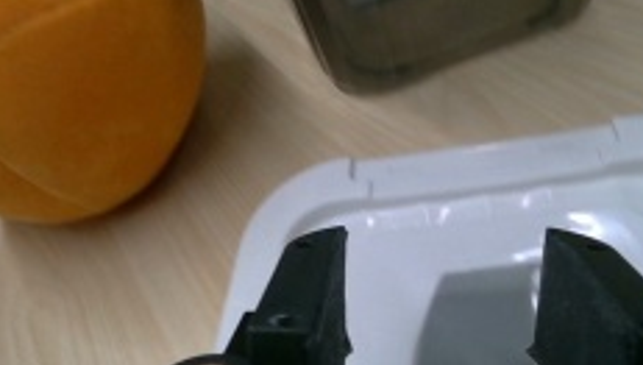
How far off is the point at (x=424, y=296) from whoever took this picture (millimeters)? It's about 178 millimeters away.
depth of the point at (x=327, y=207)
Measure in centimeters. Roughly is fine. 21 centimeters from the camera.
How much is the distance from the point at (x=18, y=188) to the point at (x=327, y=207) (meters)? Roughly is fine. About 0.10 meters, straight-line.
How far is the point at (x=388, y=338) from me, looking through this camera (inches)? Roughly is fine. Roughly 7 inches.
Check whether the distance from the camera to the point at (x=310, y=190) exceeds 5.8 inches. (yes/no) yes
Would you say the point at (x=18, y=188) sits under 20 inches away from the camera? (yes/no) yes
